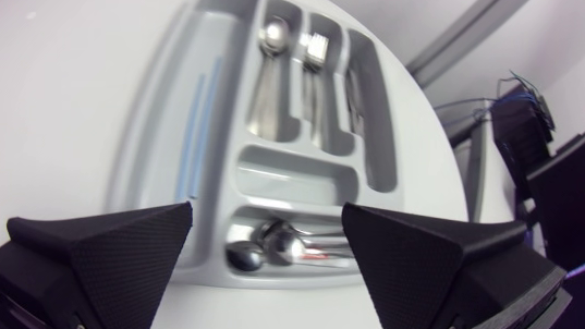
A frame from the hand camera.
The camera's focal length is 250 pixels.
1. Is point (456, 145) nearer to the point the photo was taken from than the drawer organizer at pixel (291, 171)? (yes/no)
No.
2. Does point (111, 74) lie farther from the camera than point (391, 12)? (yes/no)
No.
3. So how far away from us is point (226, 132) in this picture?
0.214 m.
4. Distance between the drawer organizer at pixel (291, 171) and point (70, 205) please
0.220 m.
